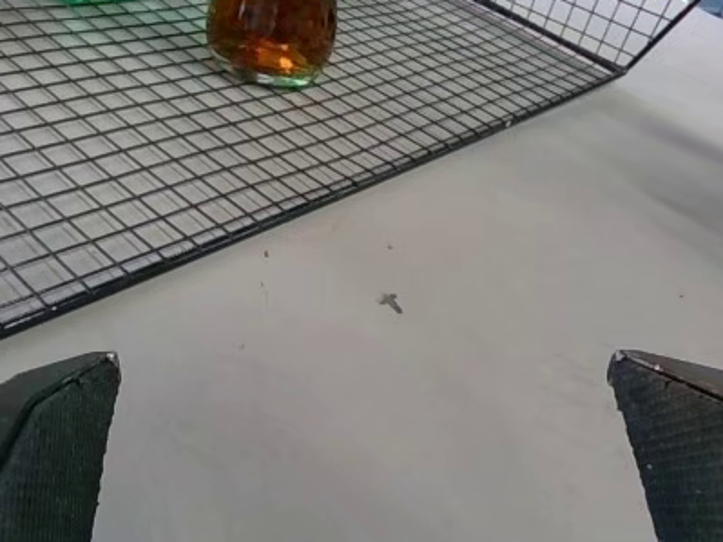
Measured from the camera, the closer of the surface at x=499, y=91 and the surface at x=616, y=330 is the surface at x=616, y=330.
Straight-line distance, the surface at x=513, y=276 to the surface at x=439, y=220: 1.3 inches.
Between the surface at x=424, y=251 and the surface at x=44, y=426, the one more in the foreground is the surface at x=44, y=426.
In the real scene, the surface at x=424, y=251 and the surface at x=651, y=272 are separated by 3.5 inches, point to point.
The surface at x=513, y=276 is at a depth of 9.6 inches.
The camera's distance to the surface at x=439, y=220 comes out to 10.2 inches.
